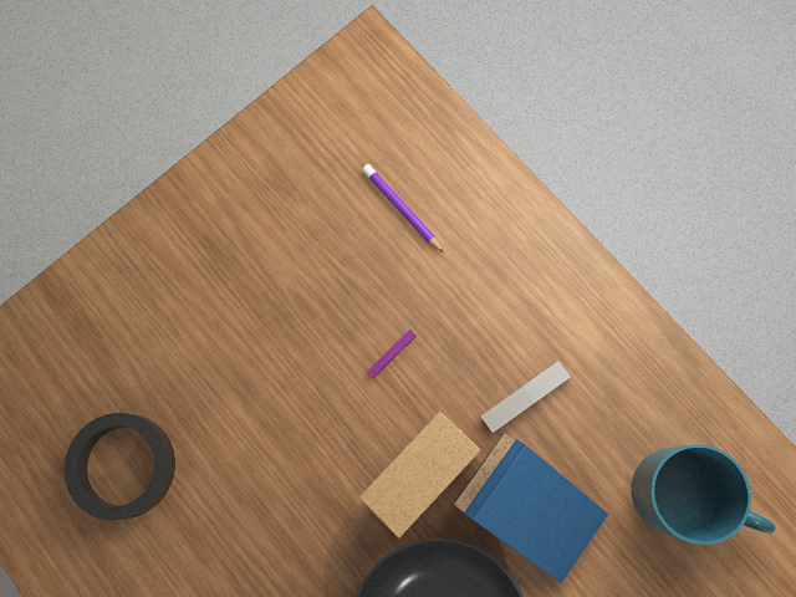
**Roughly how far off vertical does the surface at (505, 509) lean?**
50 degrees

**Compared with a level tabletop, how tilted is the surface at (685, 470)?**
0 degrees

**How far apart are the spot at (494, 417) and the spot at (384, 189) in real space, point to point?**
0.25 m

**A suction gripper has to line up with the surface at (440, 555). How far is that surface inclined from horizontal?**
42 degrees

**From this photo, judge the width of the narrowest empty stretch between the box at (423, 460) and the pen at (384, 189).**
0.17 m

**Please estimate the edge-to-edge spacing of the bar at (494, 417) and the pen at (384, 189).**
0.15 m

